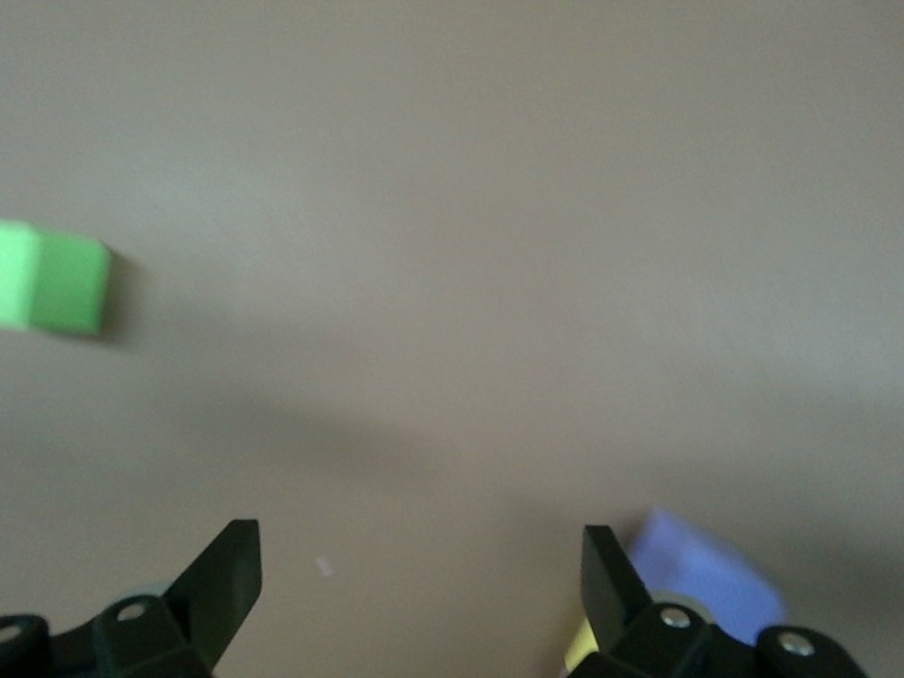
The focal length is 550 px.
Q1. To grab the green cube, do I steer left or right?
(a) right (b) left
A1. (b)

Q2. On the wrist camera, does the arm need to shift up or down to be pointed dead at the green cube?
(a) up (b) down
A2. (a)

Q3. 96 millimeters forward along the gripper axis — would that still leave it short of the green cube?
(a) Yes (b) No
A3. (a)

